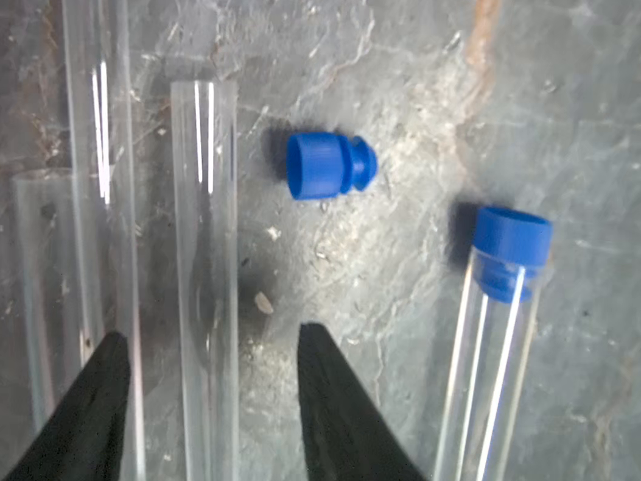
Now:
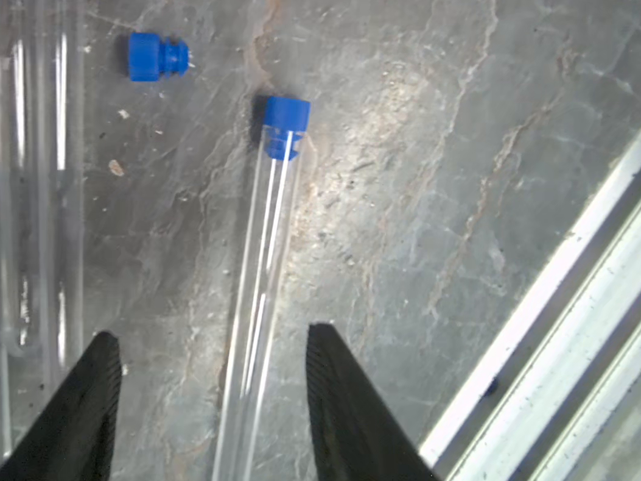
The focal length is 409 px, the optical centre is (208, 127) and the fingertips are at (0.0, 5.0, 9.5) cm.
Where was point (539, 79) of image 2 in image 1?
out of view
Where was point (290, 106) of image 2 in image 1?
[520, 230]
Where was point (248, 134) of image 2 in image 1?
[443, 254]
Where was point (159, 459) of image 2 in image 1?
out of view
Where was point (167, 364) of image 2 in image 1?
out of view
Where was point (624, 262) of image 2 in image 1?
out of view
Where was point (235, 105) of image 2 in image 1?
[426, 216]
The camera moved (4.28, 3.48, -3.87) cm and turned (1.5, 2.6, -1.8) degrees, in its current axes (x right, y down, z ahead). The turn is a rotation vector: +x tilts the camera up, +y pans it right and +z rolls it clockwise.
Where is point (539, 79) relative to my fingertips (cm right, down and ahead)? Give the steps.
In image 1: out of view, so can't triangulate
Depth by eye ≈ 15.4 cm
Right of the camera = (x - centre x) · depth / focal length = (539 - 208) · 15.4 / 409 = 12.5 cm
Down from the camera = (y - centre y) · depth / focal length = (79 - 127) · 15.4 / 409 = -1.8 cm
From the fingertips = (right, down, depth) - fingertips = (12.5, -1.8, 15.4) - (0.0, 5.0, 9.5) = (12.5, -6.8, 5.9) cm
Would the fingertips close on that exact spot? no
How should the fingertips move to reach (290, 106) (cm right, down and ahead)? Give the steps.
In image 1: (520, 230)
Lens distortion: small
With the camera's turn undone = (520, 230) rotated by (-1.5, -2.6, 1.8) degrees = (490, 247)
Shift in x = 490 - 290 = 200 px
Pixels from centre = 490 - 208 = 282 px
Depth = (focal length · move right - pixels from centre · move ahead) / shift = (409 · 4.28 - 282 · (-3.87)) / 200 = (1750.52 - (-1091.34)) / 200 = 2841.86 / 200 = 14.2 cm
Right of the camera = (x - centre x) · depth / focal length = (290 - 208) · 14.2 / 409 = 2.8 cm
Down from the camera = (y - centre y) · depth / focal length = (106 - 127) · 14.2 / 409 = -0.7 cm
From the fingertips = (right, down, depth) - fingertips = (2.8, -0.7, 14.2) - (0.0, 5.0, 9.5) = (2.8, -5.7, 4.7) cm
Would the fingertips close on that exact spot? no
